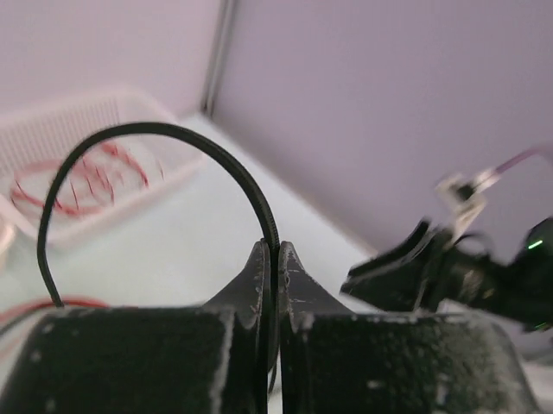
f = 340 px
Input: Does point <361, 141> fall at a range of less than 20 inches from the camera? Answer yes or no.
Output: no
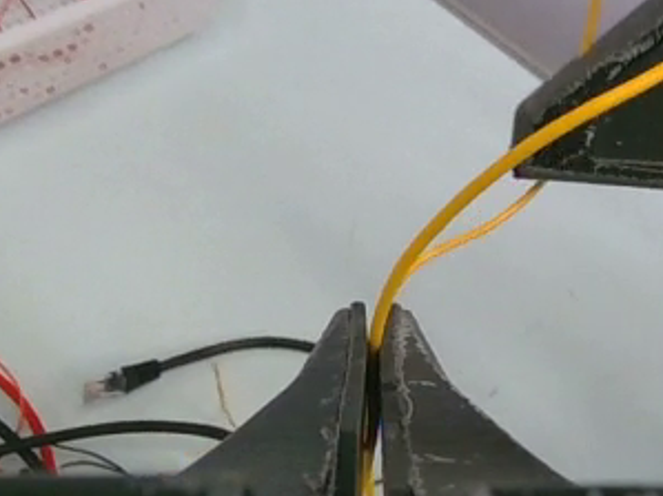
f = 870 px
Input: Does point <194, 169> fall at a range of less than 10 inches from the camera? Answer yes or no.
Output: no
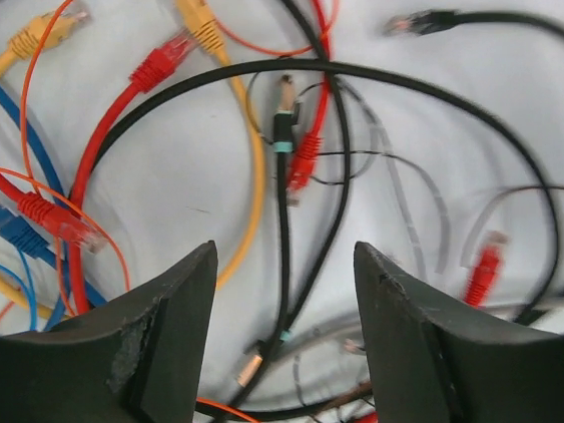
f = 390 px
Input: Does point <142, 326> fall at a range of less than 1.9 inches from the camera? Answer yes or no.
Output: no
